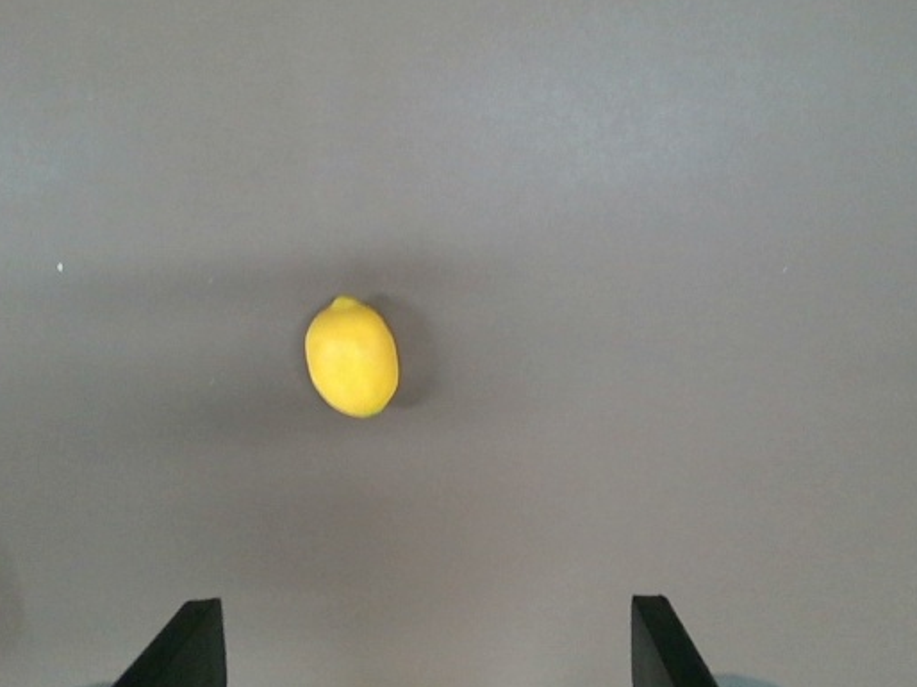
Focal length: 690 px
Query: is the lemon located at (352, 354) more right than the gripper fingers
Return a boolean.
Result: false
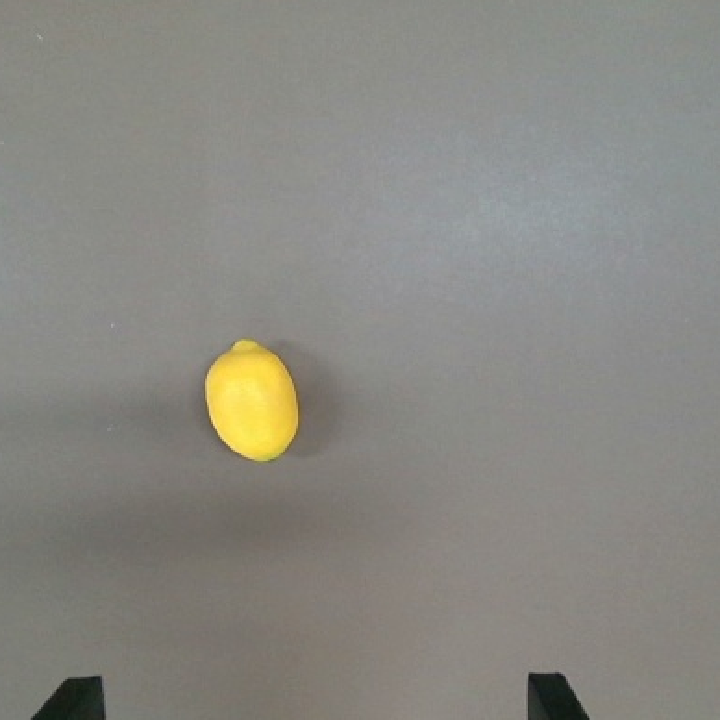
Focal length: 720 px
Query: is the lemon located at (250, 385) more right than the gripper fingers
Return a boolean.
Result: false
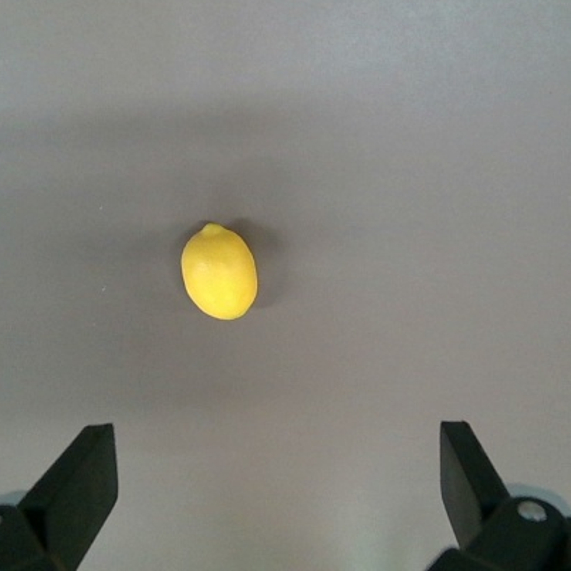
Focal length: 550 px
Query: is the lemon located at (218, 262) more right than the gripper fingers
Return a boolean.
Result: false
